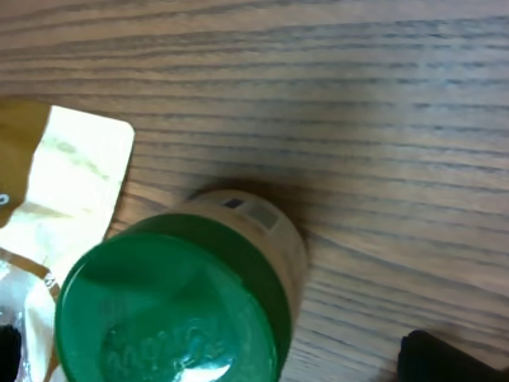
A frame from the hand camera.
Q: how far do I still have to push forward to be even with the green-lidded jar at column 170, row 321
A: Roughly 0.9 cm.
